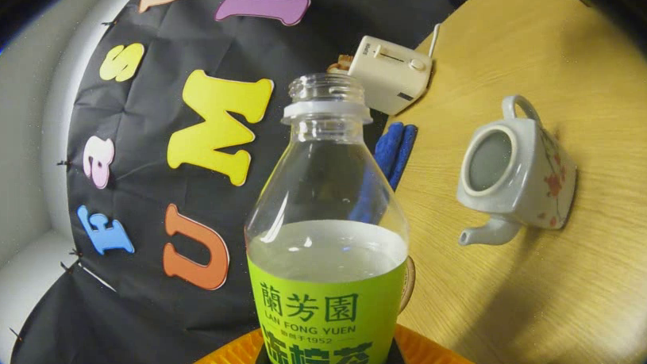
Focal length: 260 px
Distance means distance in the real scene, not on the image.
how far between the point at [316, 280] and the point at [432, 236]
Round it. 0.25 m
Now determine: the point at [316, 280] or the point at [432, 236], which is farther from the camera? The point at [432, 236]
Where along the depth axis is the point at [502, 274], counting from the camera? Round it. 0.15 m
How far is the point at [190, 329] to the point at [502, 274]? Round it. 1.01 m
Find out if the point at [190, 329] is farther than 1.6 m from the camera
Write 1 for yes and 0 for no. 0
